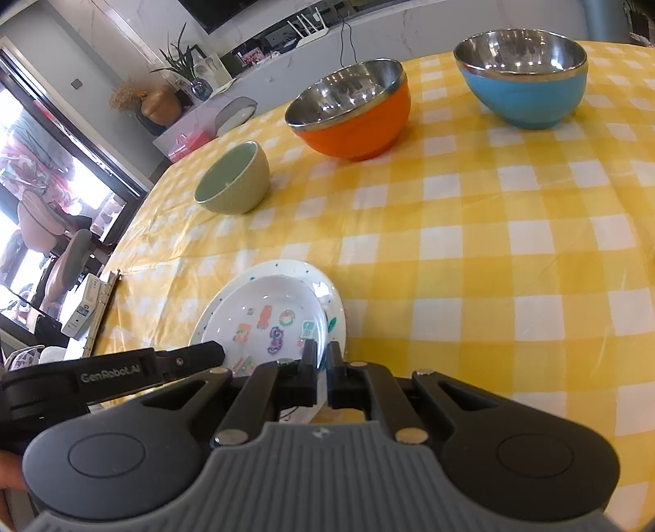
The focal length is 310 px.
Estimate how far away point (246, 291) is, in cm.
20.4
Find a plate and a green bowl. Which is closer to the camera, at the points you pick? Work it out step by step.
Plate: pixel (265, 322), depth ≈ 19.0 cm
Green bowl: pixel (233, 187), depth ≈ 28.8 cm
Compare the depths: 19.0 < 28.8
Closer: plate
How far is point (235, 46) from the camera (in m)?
1.508
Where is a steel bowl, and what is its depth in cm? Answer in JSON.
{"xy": [528, 76], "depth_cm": 14.2}
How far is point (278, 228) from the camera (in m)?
0.292
